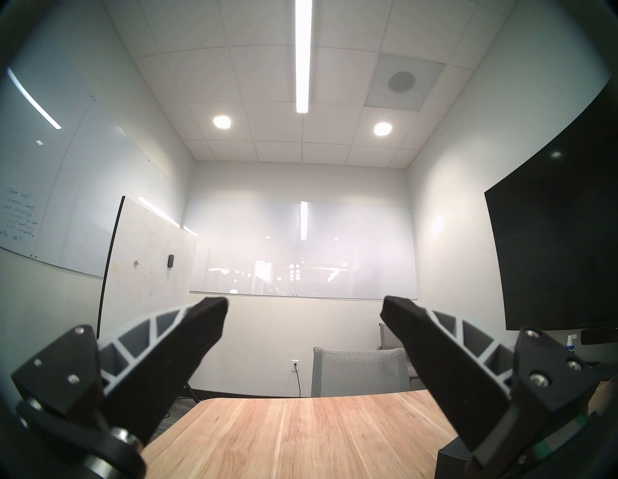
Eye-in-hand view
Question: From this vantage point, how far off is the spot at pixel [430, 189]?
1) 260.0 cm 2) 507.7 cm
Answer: 1

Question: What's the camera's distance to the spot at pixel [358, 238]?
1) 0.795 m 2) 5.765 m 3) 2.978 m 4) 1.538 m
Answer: 3

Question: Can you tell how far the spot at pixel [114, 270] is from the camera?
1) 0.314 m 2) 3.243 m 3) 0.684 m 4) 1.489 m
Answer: 4

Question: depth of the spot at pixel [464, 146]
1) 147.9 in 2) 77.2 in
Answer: 2

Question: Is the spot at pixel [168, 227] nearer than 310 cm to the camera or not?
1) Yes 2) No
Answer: 1

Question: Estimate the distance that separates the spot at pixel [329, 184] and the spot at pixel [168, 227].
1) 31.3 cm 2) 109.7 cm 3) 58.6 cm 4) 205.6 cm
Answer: 4

